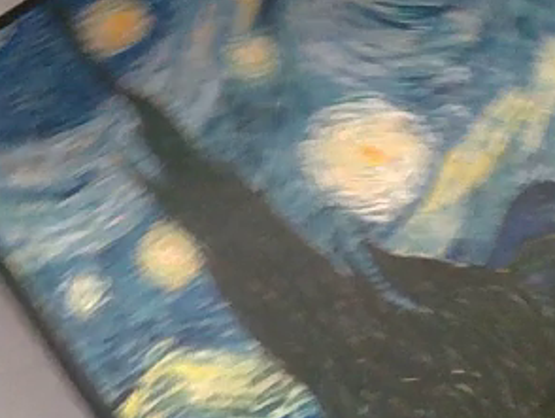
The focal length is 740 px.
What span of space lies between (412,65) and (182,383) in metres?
0.097

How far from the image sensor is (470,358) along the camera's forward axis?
0.561 ft

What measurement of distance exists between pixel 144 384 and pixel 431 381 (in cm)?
6.4

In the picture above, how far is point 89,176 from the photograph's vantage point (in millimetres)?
178

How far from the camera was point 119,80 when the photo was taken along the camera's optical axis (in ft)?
0.610

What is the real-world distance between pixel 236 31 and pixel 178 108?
26 millimetres

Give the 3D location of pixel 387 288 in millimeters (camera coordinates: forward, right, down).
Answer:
(174, 26, 18)

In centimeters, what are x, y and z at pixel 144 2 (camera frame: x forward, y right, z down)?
(19.2, -3.5, -5.4)

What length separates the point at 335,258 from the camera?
0.577ft

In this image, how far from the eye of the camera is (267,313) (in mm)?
171

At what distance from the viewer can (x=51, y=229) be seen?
173 millimetres

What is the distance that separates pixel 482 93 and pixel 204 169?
0.073 meters

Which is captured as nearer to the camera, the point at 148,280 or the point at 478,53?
the point at 148,280

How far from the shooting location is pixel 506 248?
17.9 cm

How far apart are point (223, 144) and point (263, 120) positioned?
12 mm

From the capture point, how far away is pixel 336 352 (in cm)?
16.9

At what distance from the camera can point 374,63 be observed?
19.1 cm

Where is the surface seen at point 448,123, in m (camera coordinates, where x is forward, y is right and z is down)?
(0.187, 0.043, -0.021)

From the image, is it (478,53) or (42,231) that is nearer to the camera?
(42,231)

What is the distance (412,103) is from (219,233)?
0.194ft
